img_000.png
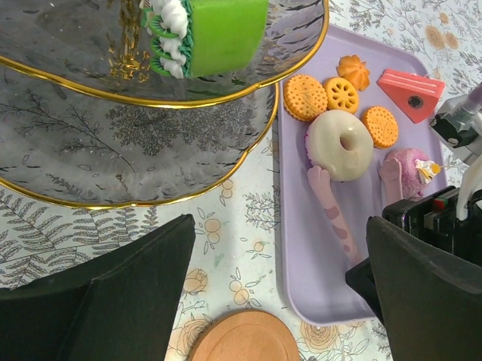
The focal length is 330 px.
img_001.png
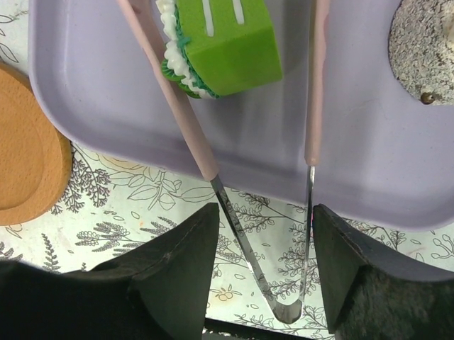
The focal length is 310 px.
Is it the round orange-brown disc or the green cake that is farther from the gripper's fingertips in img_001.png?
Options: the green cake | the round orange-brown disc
the round orange-brown disc
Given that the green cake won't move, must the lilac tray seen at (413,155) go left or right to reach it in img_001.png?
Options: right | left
left
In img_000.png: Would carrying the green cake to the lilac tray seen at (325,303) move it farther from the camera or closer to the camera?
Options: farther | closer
farther
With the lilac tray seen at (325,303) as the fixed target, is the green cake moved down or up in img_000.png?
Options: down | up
down
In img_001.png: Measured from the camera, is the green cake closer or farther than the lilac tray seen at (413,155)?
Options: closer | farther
closer
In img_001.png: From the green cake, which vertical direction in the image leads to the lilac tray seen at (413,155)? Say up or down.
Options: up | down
down
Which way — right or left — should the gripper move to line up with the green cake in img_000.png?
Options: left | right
left
